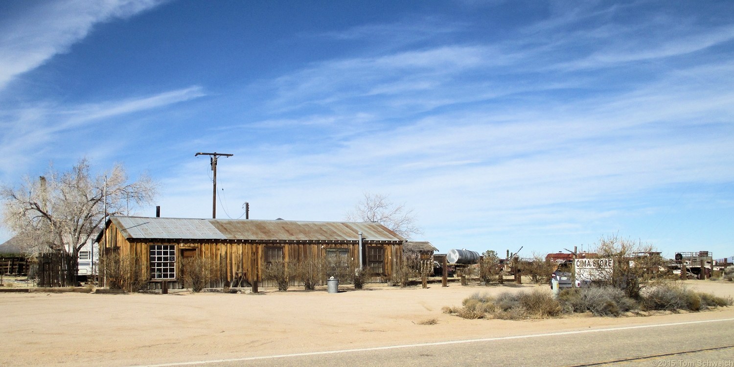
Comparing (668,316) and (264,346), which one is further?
(668,316)

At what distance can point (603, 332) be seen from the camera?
451 inches

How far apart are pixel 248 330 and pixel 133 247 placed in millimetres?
15192

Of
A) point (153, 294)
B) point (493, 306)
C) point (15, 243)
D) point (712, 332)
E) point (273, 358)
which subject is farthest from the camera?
point (15, 243)

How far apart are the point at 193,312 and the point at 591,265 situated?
39.1 ft

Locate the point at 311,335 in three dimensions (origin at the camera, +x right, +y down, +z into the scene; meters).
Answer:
(-1.12, 3.05, 11.92)

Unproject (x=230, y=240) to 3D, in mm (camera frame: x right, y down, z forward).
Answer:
(-6544, 2704, 28391)

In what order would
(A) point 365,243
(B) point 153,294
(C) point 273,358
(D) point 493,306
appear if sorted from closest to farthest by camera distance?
(C) point 273,358, (D) point 493,306, (B) point 153,294, (A) point 365,243

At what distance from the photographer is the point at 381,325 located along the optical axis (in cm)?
1377

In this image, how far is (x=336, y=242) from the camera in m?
31.5

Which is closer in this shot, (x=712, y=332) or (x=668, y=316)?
(x=712, y=332)

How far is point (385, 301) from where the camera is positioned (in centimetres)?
2034

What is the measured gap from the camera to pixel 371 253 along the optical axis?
3294cm

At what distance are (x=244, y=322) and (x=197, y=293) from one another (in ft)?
37.5

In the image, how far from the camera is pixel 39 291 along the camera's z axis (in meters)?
22.6

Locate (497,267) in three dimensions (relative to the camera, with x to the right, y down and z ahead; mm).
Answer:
(7061, 4544, 32125)

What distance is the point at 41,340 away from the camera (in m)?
10.6

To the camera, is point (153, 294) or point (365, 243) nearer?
point (153, 294)

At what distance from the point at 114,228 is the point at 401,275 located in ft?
45.6

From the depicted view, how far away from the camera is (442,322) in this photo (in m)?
14.1

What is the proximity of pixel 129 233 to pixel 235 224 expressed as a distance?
19.8 feet

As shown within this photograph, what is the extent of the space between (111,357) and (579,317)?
11.1 m

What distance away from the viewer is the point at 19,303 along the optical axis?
58.4ft
